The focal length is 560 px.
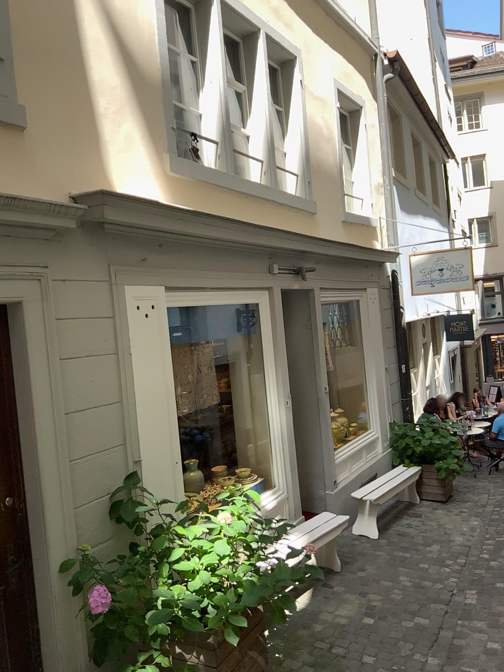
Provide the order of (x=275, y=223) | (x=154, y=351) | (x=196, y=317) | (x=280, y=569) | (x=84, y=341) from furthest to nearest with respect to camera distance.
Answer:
(x=275, y=223) > (x=196, y=317) > (x=154, y=351) > (x=84, y=341) > (x=280, y=569)

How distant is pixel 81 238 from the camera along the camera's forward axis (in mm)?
3305

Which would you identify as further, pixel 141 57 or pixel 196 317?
pixel 196 317

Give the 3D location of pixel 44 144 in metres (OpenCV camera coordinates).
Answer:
(-1.17, -1.06, 3.13)

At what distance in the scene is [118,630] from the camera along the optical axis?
2.92 metres

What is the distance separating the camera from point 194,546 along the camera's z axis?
2.93 metres

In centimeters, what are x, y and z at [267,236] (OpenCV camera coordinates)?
(13, -83, 476)

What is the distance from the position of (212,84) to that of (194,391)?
2.62 metres

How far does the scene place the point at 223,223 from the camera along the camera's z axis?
4242 mm

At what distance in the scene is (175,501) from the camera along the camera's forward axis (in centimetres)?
356

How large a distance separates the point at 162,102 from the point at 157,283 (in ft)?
4.37

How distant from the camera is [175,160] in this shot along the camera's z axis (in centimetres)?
426

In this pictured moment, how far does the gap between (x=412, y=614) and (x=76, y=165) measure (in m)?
3.91

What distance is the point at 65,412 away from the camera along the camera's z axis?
3135 millimetres

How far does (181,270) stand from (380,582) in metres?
3.09

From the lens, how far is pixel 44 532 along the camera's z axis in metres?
3.01

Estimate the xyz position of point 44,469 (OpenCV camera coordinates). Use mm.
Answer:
(-1121, 731, 3012)

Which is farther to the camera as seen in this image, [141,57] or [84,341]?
[141,57]

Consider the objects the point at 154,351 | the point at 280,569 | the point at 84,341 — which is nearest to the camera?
the point at 280,569

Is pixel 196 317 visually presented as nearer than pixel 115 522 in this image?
No

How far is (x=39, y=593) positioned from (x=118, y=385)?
123 cm

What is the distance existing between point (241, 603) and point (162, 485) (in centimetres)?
106

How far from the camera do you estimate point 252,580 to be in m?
2.89
